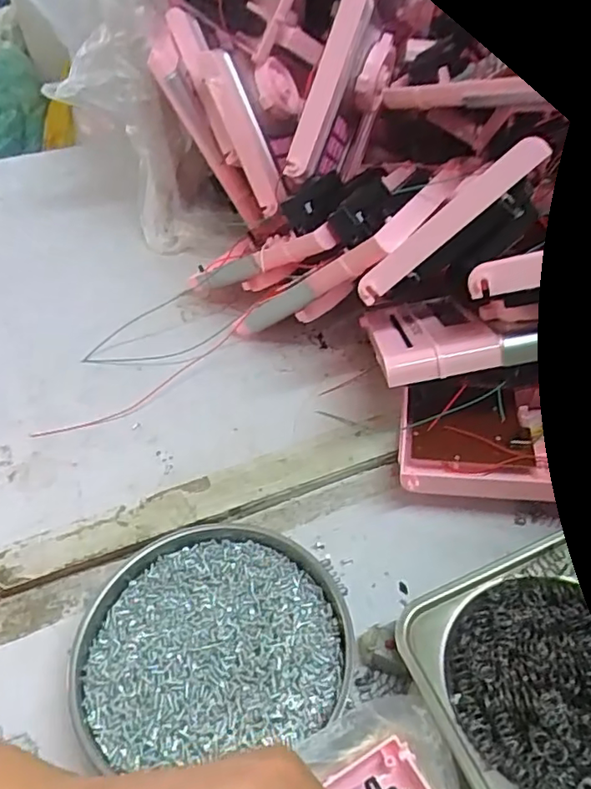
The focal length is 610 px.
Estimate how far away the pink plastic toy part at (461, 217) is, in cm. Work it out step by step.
Opposite edges: (359, 295), (543, 139)
True span ~ 14.0 cm
Span in the image = sqrt((543 - 359)**2 + (295 - 139)**2) = 241 px
Depth = focal length * true span / span in the image = 610 * 14.0 / 241 = 35.4 cm
